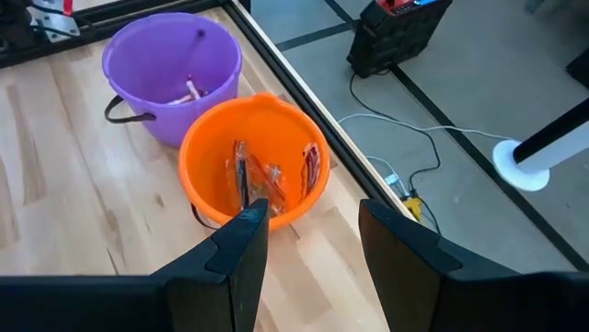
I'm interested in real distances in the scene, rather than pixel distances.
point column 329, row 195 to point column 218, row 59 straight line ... 27.4 cm
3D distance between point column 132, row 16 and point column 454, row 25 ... 222.0 cm
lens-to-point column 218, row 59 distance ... 46.9 cm
